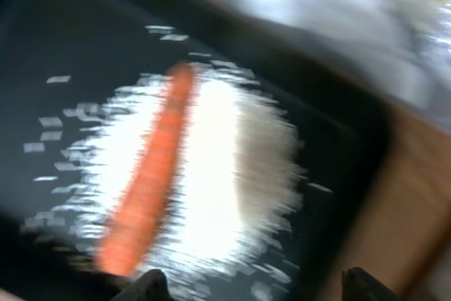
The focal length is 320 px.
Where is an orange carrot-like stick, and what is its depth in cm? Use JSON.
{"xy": [145, 183], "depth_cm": 18.1}
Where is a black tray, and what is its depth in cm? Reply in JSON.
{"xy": [1, 95], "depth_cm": 19.8}
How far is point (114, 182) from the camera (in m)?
0.202
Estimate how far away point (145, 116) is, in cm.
20.6
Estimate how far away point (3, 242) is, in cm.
19.2
